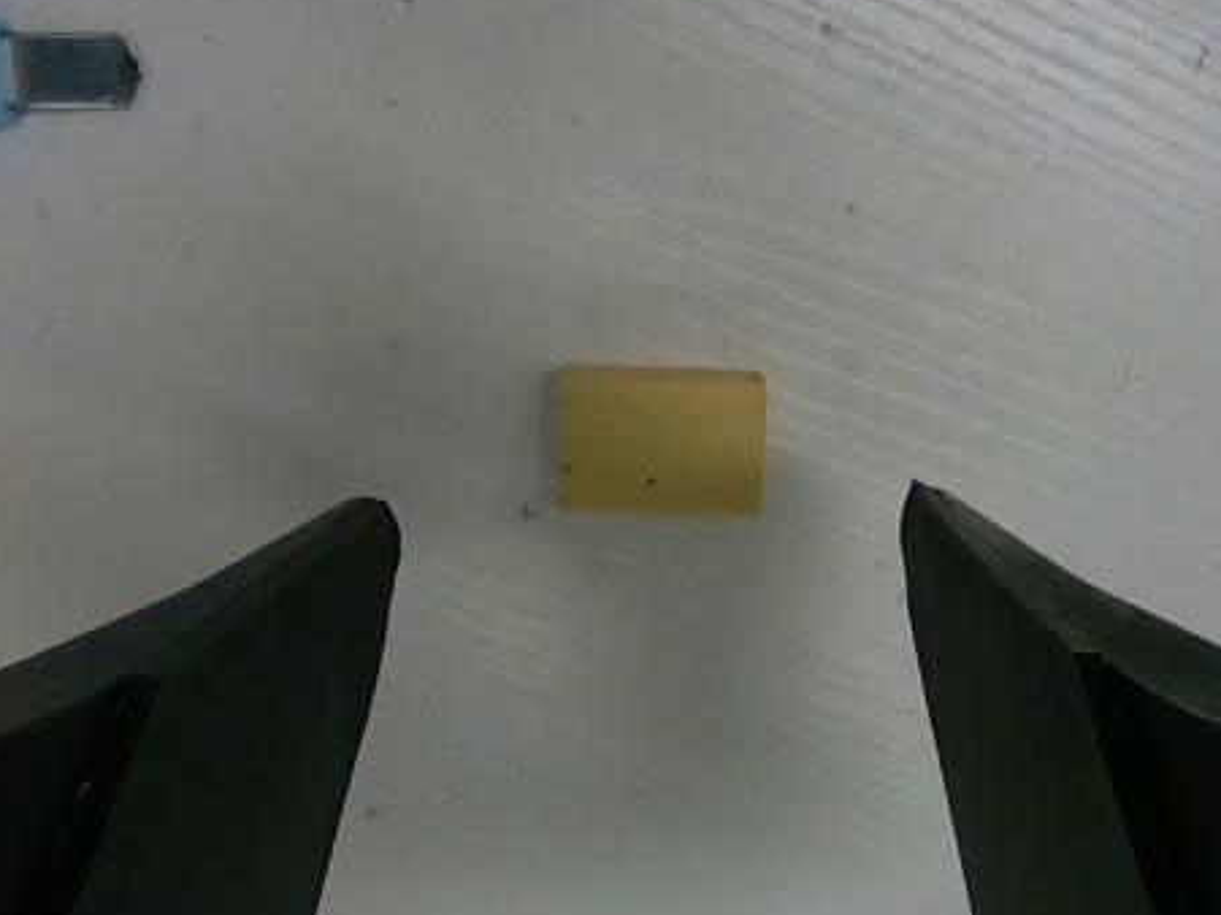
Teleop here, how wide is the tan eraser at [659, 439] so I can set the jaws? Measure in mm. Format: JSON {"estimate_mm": 32}
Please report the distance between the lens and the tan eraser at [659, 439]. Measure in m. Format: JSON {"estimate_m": 0.168}
